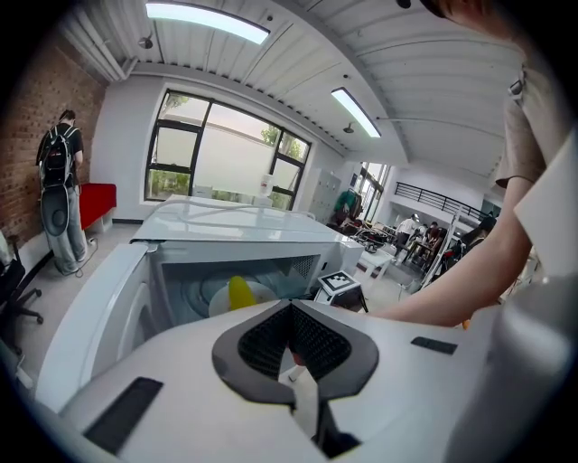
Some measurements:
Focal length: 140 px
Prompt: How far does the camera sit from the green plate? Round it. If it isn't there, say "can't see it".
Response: can't see it

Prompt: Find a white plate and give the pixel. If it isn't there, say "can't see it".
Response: (217, 303)

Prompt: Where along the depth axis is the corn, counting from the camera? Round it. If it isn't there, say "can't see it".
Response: 0.27 m

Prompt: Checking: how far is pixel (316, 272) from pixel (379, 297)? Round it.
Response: 2.41 m

